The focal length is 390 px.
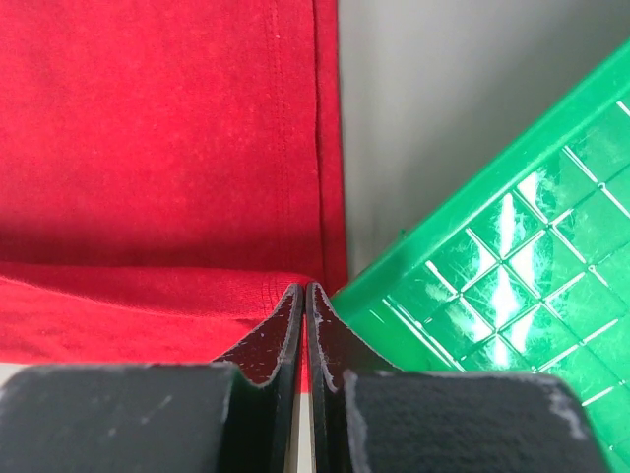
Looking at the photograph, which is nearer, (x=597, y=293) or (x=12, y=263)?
(x=597, y=293)

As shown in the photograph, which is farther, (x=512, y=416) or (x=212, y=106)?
(x=212, y=106)

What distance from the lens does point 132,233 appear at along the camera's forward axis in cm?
22.9

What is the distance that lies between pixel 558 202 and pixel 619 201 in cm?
2.4

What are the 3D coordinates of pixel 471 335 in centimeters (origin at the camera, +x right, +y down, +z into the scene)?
(7.9, 4.9, 19.5)

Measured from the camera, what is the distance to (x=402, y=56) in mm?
174

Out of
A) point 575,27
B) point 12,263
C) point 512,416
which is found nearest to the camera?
point 512,416

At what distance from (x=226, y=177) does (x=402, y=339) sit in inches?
5.01

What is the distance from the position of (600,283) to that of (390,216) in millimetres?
101

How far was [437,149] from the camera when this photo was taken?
0.180 m

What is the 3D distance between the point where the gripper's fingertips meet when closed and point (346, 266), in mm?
57

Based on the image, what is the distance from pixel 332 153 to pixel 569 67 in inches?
4.22

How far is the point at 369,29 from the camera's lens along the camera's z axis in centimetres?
17.4

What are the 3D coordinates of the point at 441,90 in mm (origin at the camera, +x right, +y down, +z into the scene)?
(57, -68, 174)

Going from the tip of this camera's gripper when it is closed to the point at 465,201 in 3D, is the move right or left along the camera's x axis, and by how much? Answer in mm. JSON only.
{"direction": "right", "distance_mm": 56}

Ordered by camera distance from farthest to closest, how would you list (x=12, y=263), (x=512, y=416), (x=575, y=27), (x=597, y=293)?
(x=12, y=263) > (x=597, y=293) > (x=575, y=27) > (x=512, y=416)

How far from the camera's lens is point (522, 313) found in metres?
0.187

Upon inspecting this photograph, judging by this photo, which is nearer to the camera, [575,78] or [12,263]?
[575,78]

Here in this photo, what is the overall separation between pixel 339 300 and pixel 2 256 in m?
0.246

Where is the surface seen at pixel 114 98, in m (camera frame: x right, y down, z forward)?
(-0.111, -0.078, 0.211)

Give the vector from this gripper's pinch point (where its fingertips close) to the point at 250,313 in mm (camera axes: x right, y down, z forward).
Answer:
(-31, 19, 58)

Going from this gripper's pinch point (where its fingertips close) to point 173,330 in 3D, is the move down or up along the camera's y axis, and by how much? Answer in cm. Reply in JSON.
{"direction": "down", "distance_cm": 3.7}

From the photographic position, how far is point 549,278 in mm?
180

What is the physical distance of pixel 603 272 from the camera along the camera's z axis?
17.4 cm

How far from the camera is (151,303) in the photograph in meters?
0.221

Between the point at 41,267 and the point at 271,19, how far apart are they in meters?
0.206

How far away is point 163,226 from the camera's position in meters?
0.222
